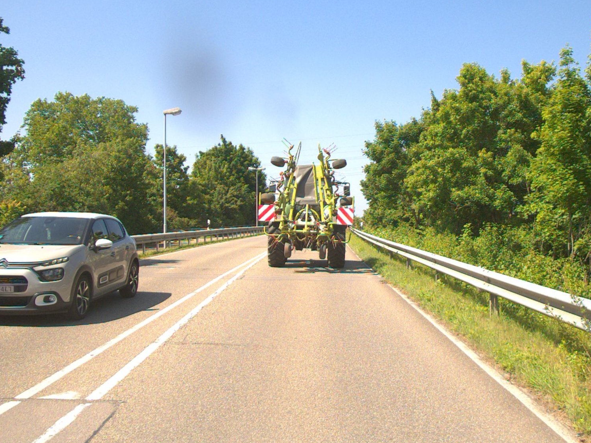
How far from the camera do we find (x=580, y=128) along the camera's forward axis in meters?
19.2

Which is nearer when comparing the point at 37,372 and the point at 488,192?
the point at 37,372

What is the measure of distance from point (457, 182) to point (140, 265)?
62.8ft

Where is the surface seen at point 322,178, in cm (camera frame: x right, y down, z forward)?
(78, -121, 1884)

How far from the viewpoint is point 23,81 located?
20.4 m

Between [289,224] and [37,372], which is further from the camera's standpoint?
[289,224]

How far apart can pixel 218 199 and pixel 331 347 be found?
64.7 m

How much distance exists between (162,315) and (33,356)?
2.85 meters

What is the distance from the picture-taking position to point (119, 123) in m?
76.3

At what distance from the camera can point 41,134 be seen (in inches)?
2977

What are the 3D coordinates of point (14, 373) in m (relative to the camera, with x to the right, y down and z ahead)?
(-2.66, 1.37, 6.17)

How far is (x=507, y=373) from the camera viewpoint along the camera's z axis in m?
6.21

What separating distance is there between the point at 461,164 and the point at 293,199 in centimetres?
1237

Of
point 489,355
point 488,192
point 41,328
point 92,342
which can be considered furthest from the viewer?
point 488,192

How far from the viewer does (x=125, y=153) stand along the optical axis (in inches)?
1568

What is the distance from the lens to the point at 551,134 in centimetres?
1951

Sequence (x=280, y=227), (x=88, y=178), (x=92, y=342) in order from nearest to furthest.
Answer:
(x=92, y=342) < (x=280, y=227) < (x=88, y=178)

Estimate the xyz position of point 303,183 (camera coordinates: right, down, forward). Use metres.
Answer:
(0.20, -0.93, 16.41)

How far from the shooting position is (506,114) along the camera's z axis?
1048 inches

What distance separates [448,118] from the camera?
27.9 metres

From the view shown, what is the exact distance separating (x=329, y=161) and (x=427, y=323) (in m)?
8.90

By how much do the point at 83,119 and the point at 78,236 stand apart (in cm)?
7182

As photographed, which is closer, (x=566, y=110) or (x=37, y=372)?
(x=37, y=372)
